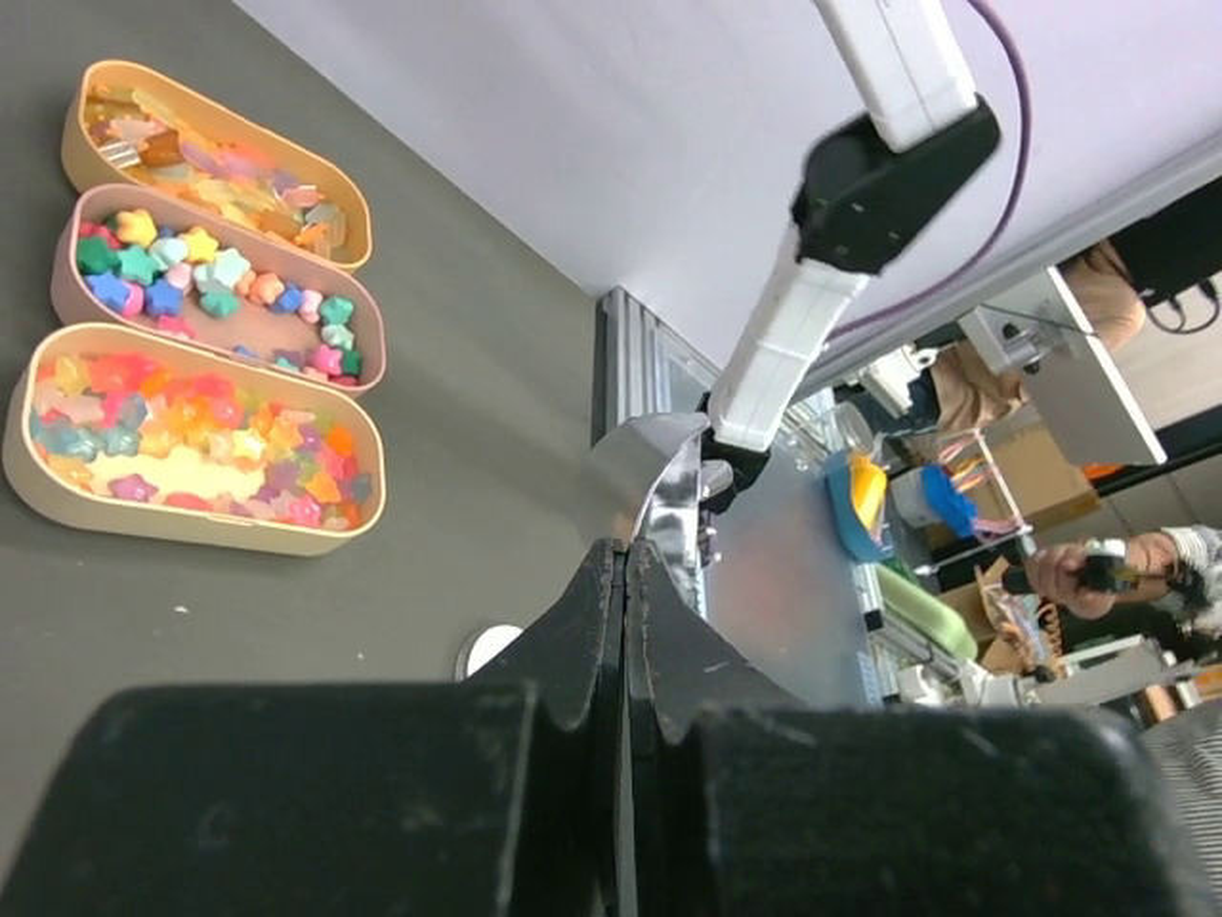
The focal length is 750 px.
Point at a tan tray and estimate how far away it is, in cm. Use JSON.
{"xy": [52, 497], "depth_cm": 34.3}
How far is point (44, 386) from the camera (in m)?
0.365
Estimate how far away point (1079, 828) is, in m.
0.030
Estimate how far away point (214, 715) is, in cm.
3.4
